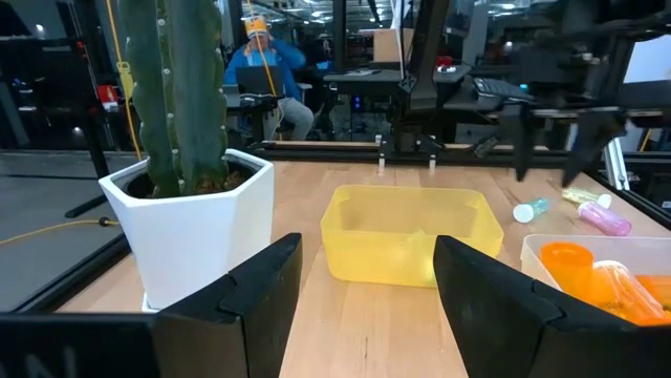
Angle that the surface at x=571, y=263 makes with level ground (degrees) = 22
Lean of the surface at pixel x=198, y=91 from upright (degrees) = 13
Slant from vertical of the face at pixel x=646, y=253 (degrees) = 9
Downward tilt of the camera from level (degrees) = 23
